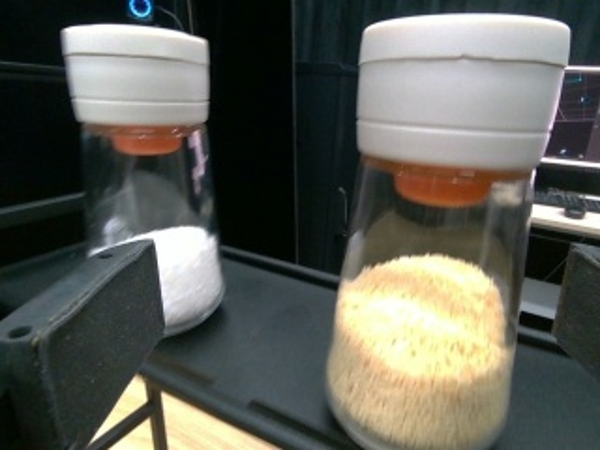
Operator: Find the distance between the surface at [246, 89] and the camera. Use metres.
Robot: 1.24 m
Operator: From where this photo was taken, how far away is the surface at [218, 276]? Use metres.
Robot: 0.20 m
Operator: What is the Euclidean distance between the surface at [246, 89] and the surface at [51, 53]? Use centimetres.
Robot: 49 cm
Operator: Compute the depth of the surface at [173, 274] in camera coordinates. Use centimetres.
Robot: 18 cm
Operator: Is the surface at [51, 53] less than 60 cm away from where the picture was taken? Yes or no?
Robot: No
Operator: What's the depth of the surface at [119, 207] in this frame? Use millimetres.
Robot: 163 mm
